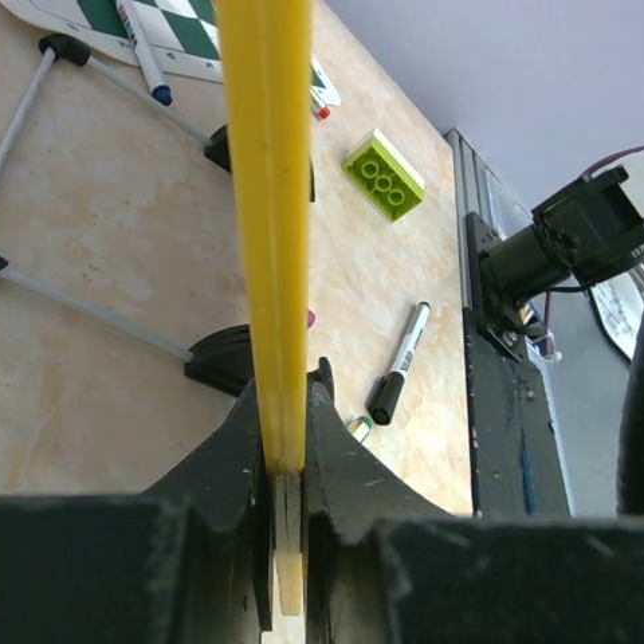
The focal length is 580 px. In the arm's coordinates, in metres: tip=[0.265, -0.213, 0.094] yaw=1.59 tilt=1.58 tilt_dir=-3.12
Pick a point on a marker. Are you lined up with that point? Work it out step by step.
Marker: pixel (144, 52)
Going straight down, the gripper lands at: (128, 501)
Offset right in the picture ≈ -0.046 m (as if seen from straight overhead; perspective puts the point's pixel right of the landing spot)
Offset up in the picture ≈ 0.249 m
Picture right, in the arm's axes = (cos(yaw), sin(yaw)) = (cos(1.59), sin(1.59)) = (-0.019, 1.000)
Picture up, in the arm's axes = (-sin(yaw), cos(yaw)) = (-1.000, -0.019)
Move = offset right × picture right + offset up × picture up = -0.046 × (-0.019, 1.000) + 0.249 × (-1.000, -0.019) = (-0.248, -0.051) m
Target = tip + move = (0.265, -0.213) + (-0.248, -0.051) = (0.017, -0.264) m
Distance to move = √((-0.248)² + (-0.051)²) = 0.253 m
Lined up (within 0.02 m)? 0.253 ≥ 0.02, so no
